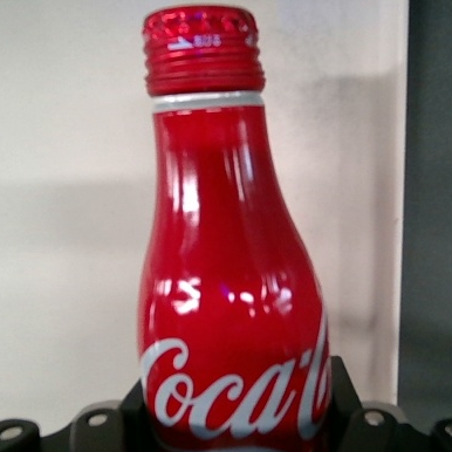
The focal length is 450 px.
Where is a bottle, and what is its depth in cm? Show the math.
Location: (234, 350)
Opposite edges: (148, 253), (306, 253)
Apparent size = 306 - 148 = 158 px
True size ≈ 3.6 cm
Depth = focal length * true size / apparent size = 450 * 3.6 / 158 = 10.3 cm
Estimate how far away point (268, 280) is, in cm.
9.6
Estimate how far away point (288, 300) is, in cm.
9.8
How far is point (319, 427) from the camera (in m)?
0.109
